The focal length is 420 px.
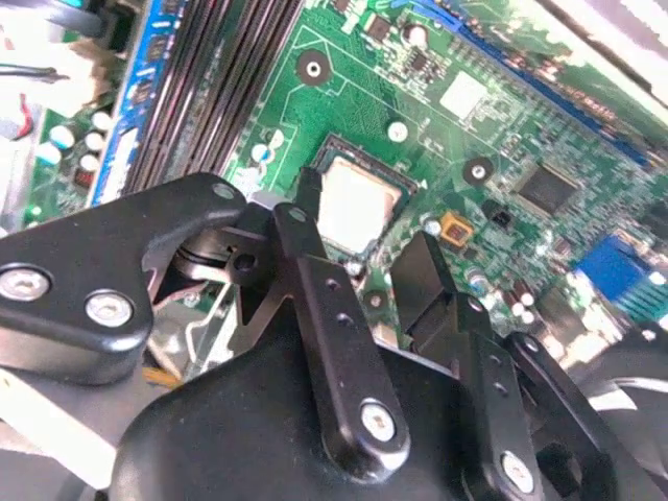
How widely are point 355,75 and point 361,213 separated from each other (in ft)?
0.170

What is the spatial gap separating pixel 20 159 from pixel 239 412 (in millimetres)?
171

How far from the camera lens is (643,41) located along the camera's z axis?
0.077 m

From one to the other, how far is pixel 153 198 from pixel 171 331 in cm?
14.5

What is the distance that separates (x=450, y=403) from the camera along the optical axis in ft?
0.282

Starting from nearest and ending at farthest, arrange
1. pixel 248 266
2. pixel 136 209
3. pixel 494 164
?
1. pixel 136 209
2. pixel 248 266
3. pixel 494 164

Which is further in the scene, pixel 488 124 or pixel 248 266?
pixel 488 124

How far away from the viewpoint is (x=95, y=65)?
13.1 cm

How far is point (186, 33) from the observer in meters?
0.136

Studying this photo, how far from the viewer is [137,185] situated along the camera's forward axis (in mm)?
162

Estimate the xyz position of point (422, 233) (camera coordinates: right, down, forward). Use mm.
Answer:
(33, -5, 154)

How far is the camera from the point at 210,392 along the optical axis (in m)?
0.063

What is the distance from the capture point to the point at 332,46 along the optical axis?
0.142m

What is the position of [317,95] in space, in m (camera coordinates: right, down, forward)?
(-0.005, -0.055, 0.150)

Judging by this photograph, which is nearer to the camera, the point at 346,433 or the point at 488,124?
the point at 346,433

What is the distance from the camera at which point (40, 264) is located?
65 millimetres

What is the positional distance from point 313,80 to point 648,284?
0.149 metres

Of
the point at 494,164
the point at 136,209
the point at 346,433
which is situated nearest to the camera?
the point at 346,433

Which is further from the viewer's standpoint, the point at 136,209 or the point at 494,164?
the point at 494,164

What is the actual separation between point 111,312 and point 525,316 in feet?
0.573

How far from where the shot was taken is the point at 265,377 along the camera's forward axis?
7.0 centimetres

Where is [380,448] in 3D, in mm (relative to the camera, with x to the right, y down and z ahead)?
(7, 30, 61)

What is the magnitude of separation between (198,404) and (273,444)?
0.013 metres
